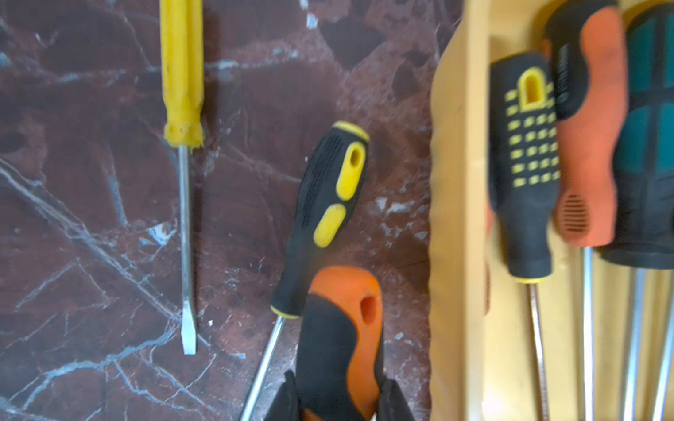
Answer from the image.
The range from the camera to the orange screwdriver @ (x=341, y=326) is 8 centimetres.
The real-world distance between the orange screwdriver @ (x=341, y=326) and the spot at pixel (x=172, y=160) is approximately 12 centimetres.
The estimated depth of the spot at pixel (x=661, y=166) from the camera is 13 centimetres.
Judging by eye, the spot at pixel (x=172, y=160) is 14 centimetres from the camera.
